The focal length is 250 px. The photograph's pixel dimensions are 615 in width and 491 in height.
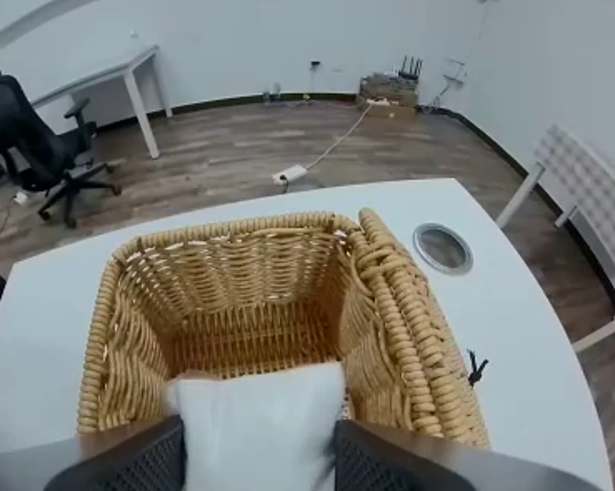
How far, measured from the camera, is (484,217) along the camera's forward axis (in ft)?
0.986

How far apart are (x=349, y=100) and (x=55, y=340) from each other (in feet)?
10.669

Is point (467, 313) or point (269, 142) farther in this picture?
point (269, 142)

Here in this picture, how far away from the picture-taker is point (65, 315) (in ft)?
0.525

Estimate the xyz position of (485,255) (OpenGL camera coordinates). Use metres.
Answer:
(0.194, -0.004, -0.257)

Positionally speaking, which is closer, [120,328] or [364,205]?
[120,328]

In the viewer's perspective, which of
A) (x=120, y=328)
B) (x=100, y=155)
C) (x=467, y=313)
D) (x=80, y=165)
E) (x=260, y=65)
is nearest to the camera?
(x=120, y=328)

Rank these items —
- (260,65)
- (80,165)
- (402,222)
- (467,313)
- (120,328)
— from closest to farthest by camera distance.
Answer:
1. (120,328)
2. (467,313)
3. (402,222)
4. (80,165)
5. (260,65)

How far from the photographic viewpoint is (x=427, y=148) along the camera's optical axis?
7.471ft

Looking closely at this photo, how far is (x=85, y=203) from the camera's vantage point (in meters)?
1.381

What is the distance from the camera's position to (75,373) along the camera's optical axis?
131mm

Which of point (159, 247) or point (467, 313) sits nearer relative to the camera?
point (159, 247)

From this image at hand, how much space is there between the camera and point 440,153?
2.271m

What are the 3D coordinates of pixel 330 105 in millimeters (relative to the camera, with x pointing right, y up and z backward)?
(282, 1494, -2651)

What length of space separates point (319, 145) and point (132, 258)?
2.084 metres

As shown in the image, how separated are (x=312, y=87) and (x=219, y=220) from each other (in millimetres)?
2895

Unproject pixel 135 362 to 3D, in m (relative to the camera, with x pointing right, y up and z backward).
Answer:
(-0.086, -0.057, -0.099)

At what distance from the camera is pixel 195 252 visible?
0.418 ft

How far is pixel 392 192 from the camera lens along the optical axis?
0.968ft

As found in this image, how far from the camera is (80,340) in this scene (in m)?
0.149

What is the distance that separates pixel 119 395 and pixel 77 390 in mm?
116

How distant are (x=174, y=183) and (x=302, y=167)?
0.885 metres
